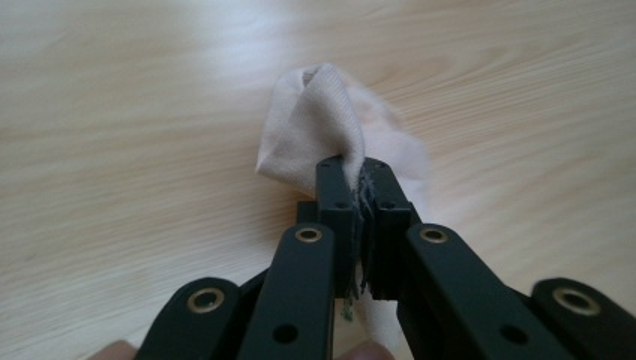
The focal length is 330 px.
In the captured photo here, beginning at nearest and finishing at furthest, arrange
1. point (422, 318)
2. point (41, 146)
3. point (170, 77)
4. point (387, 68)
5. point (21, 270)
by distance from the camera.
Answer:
point (422, 318), point (21, 270), point (41, 146), point (170, 77), point (387, 68)

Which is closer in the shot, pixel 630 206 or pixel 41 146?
pixel 41 146

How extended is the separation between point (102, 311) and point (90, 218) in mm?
37

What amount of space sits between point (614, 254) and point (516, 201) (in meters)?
0.049

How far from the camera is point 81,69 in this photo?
16.3 centimetres

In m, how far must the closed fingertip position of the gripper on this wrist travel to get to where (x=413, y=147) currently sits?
0.067

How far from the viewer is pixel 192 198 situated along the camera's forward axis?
0.136 metres

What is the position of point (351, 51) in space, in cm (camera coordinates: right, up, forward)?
(2.2, 8.0, 20.3)

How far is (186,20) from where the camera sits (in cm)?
19.5

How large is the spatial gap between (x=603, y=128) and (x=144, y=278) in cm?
26.7

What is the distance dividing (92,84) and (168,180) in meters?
0.070

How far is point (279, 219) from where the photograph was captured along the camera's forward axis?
0.449 feet

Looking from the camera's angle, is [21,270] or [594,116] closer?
[21,270]

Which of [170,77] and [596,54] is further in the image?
[596,54]

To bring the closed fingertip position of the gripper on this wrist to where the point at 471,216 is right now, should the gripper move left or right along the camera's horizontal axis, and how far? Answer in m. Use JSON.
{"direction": "right", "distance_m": 0.062}

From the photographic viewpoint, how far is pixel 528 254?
5.77 inches

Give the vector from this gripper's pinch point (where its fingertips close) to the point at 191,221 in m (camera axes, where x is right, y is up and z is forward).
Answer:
(-0.061, -0.010, 0.018)

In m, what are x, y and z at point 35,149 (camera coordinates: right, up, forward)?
(-0.119, 0.013, 0.136)

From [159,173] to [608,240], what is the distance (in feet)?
0.700

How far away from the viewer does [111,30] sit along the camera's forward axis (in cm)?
18.0

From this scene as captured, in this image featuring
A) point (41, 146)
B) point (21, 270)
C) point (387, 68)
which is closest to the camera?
point (21, 270)

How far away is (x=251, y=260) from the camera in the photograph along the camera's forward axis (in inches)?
4.97

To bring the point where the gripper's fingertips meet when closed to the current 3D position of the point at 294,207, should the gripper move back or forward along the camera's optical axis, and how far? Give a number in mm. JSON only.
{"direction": "forward", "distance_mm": 28}

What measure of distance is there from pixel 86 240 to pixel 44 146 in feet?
0.168

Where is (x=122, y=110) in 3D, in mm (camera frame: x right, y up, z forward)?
(-92, 33, 154)

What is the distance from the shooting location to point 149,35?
0.600 ft

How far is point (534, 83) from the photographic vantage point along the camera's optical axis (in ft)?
0.711
